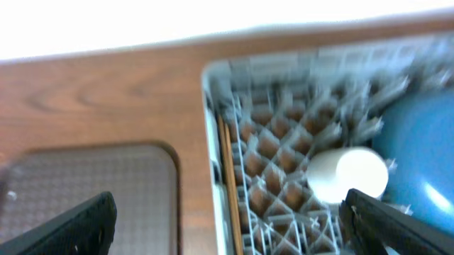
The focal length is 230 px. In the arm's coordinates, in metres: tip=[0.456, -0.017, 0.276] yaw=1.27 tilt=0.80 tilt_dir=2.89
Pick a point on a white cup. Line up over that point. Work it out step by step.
White cup: pixel (345, 168)
Spot straight below the gripper: (233, 214)
Error right in the picture ≈ 0.129 m
Error up in the picture ≈ 0.049 m
Picture right, in the arm's axes = (cos(yaw), sin(yaw)) = (cos(1.27), sin(1.27)) = (0.296, 0.955)
Picture up, in the arm's axes = (-sin(yaw), cos(yaw)) = (-0.955, 0.296)
Move = error right × picture right + error up × picture up = 0.129 × (0.296, 0.955) + 0.049 × (-0.955, 0.296) = (-0.009, 0.138) m
New position = tip + move = (0.456, -0.017) + (-0.009, 0.138) = (0.447, 0.121) m
Length of the move = √((-0.009)² + 0.138²) = 0.138 m
Lined up before the move (within 0.02 m)? 0.138 ≥ 0.02, so no
